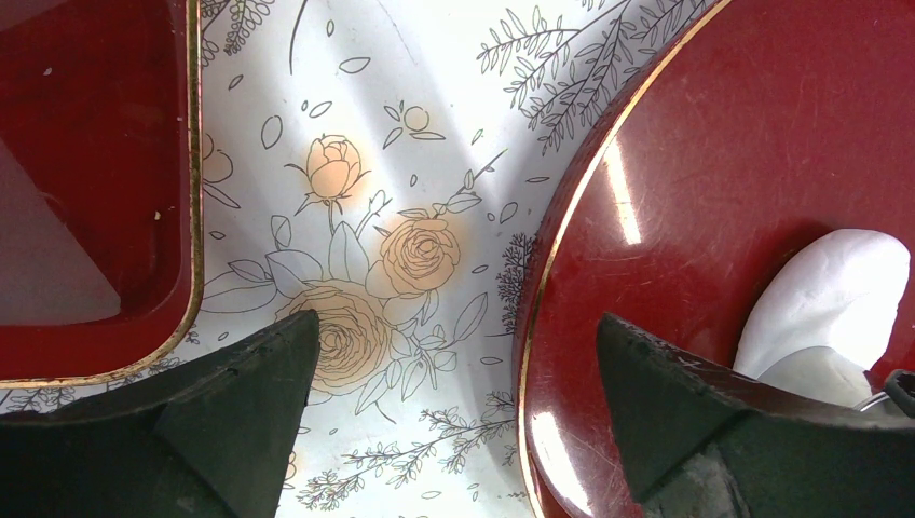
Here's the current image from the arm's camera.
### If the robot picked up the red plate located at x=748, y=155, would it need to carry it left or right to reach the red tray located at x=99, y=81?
Left

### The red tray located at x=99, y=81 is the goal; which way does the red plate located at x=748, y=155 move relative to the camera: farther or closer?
Closer

